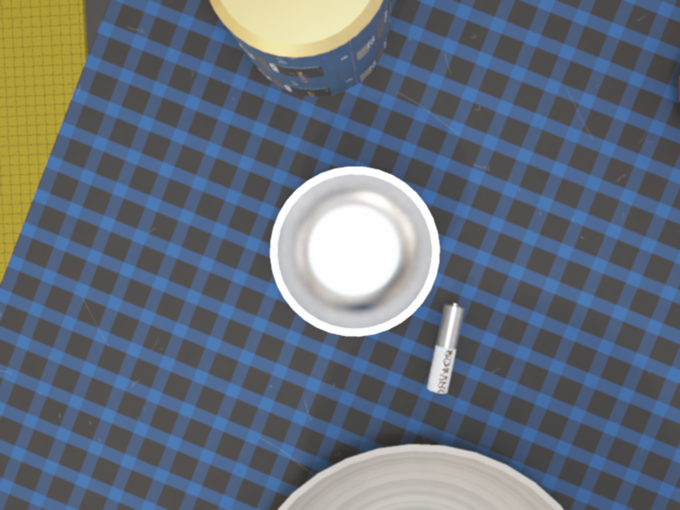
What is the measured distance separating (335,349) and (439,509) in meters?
0.096

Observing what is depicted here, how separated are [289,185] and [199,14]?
9.9 centimetres

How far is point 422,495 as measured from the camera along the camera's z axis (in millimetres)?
438

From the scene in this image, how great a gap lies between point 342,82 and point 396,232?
0.080 meters

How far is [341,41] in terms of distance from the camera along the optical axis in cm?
33.5

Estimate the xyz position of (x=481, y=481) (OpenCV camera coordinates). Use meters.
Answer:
(0.069, 0.110, 0.422)

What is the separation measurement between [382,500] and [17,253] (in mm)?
227

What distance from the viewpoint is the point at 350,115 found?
0.442 m

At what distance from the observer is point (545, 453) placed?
0.442 m

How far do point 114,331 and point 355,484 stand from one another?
14.6 centimetres

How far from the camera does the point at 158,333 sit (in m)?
0.450

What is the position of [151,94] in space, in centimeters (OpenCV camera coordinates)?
(-9.7, -8.2, 44.7)

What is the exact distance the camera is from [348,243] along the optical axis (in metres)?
0.440

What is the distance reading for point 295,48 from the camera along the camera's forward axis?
1.095ft

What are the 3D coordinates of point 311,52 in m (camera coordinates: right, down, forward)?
(-0.011, -0.078, 0.335)

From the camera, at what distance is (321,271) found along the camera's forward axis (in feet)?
1.447

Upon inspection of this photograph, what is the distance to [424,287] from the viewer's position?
420 millimetres

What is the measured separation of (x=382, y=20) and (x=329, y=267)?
5.19 inches
